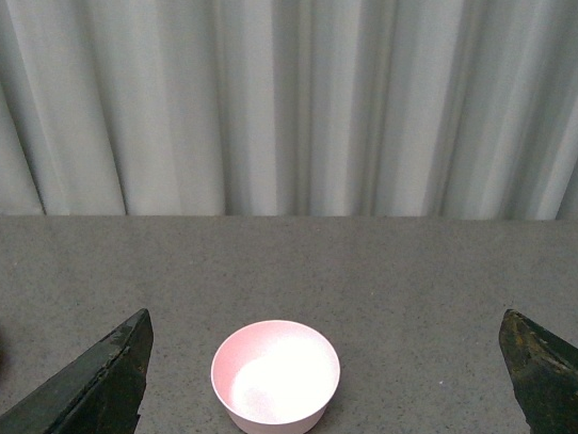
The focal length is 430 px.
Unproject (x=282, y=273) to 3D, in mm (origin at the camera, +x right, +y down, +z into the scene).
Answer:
(-10, 79, 596)

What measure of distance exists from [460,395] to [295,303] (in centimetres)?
21.3

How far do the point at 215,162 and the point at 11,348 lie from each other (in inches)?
15.21

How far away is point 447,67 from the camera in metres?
0.62

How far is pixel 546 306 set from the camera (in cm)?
54.1

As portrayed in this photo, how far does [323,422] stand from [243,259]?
28.0cm

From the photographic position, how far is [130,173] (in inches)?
28.25

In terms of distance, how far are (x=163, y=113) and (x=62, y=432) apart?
63.0cm

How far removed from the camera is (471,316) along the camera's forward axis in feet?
1.72

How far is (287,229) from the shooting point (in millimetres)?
704

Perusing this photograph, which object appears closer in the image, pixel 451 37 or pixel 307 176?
pixel 451 37

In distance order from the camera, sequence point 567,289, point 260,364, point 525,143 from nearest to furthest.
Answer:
point 260,364 < point 567,289 < point 525,143

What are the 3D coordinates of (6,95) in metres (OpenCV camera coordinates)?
(-0.438, -0.189, 0.651)

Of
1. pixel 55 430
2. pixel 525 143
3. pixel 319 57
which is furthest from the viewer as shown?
pixel 525 143

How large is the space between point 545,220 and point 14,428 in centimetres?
82.7

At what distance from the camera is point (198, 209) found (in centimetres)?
73.9

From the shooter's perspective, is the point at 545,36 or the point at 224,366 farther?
the point at 545,36

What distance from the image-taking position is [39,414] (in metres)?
0.07

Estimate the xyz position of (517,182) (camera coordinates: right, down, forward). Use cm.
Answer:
(40.1, -6.0, 74.8)

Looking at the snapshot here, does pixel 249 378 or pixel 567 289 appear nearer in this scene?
pixel 249 378

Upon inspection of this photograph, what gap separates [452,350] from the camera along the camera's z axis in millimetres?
474

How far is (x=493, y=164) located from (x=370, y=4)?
1.071 feet

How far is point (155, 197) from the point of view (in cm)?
73.3
